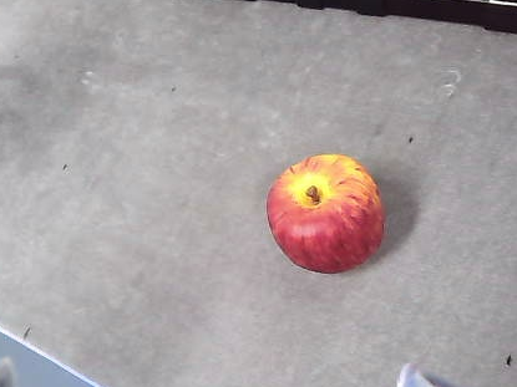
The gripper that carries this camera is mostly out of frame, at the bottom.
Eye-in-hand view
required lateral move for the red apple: right
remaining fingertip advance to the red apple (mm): 206
